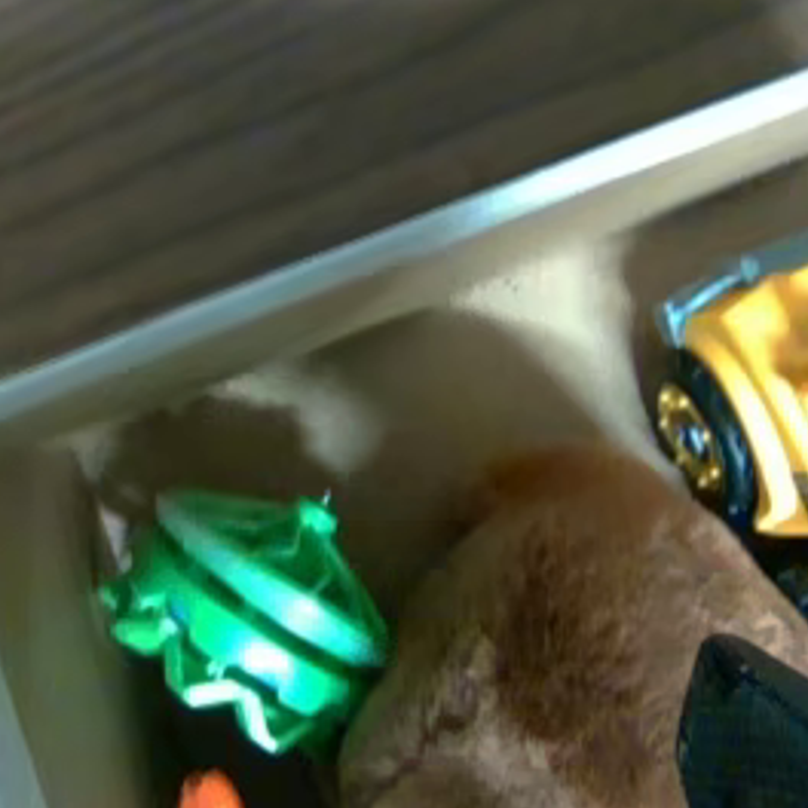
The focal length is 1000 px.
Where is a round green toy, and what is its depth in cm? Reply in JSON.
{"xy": [240, 601], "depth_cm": 16.0}
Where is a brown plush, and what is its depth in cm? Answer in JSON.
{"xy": [506, 754], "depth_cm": 13.2}
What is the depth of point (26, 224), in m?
0.221
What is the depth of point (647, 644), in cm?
13.0
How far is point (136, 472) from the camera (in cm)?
21.4
